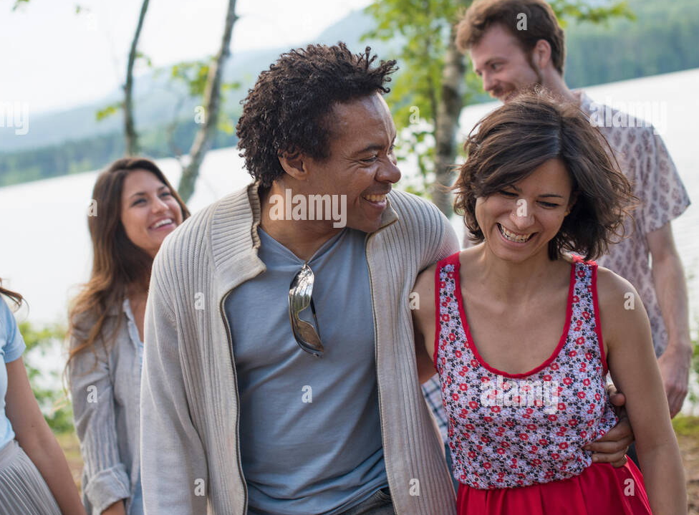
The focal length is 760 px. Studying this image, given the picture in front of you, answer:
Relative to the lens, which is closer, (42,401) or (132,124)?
(132,124)

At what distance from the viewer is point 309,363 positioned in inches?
85.5

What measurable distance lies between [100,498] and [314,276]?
4.85 feet

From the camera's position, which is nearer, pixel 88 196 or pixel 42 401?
pixel 88 196

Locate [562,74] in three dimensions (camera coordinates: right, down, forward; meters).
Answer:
(0.90, -0.77, 3.25)

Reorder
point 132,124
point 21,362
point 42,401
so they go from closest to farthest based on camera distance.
point 21,362, point 132,124, point 42,401

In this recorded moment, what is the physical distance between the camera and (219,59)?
5012 millimetres

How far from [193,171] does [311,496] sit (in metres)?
3.21

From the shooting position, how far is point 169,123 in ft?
17.6

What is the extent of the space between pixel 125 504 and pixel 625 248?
2.18m

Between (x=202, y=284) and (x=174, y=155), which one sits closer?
(x=202, y=284)

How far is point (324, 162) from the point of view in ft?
6.97

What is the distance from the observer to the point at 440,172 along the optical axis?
5073 millimetres

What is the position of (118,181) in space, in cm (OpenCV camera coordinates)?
(-105, -35, 340)

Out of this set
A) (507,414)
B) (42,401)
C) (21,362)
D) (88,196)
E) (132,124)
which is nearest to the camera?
(507,414)

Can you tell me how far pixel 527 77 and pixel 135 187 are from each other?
1746mm

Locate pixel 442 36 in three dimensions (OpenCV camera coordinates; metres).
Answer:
(0.69, -1.64, 5.68)

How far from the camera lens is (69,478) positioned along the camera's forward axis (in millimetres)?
2646

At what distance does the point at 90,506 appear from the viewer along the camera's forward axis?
3124 millimetres

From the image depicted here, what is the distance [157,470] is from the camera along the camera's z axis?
220 cm

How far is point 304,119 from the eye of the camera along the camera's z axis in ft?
6.89

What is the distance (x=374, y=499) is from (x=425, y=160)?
11.7 ft

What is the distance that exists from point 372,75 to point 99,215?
174 centimetres
